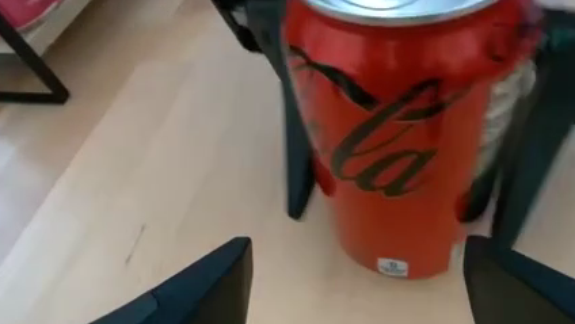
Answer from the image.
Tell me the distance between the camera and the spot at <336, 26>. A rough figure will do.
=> The spot at <336, 26> sits about 11 cm away.
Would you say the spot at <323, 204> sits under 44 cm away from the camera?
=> Yes.
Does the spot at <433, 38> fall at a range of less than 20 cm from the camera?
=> Yes.
